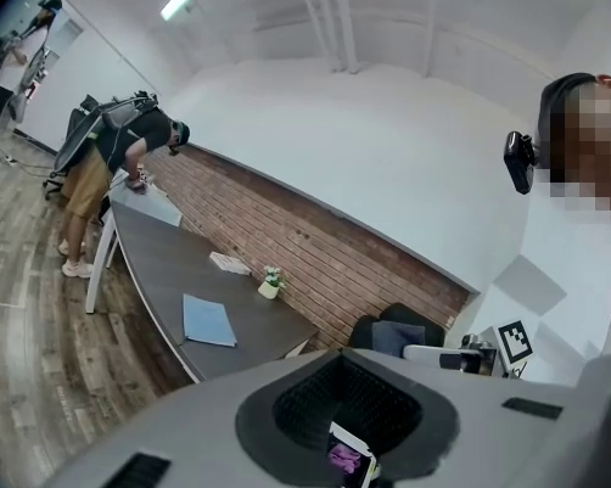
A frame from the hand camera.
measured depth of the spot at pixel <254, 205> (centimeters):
146.3
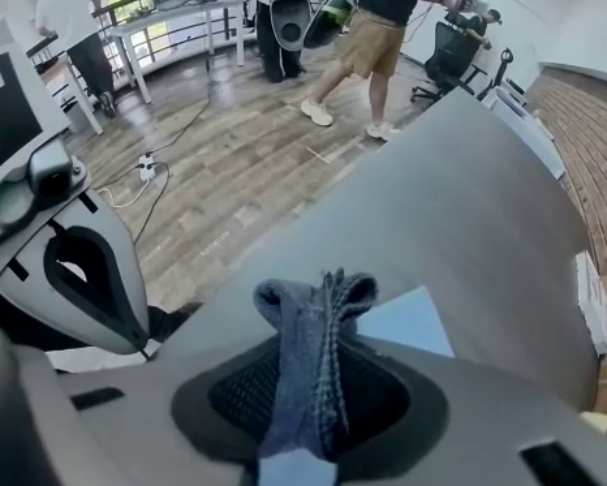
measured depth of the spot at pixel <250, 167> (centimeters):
116.2
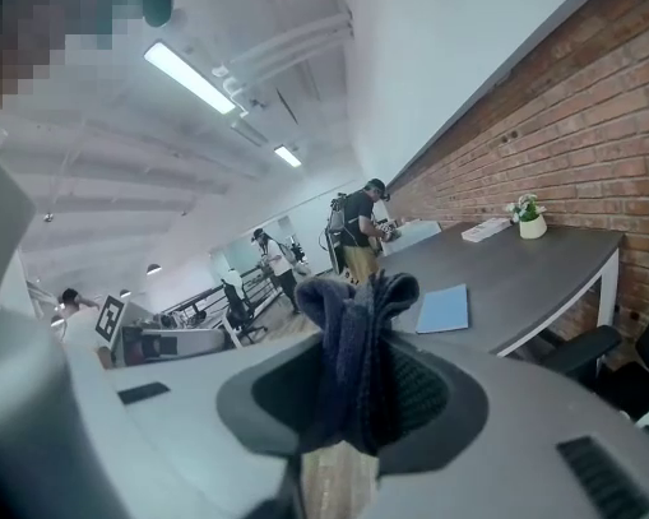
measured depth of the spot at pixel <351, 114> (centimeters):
281.8
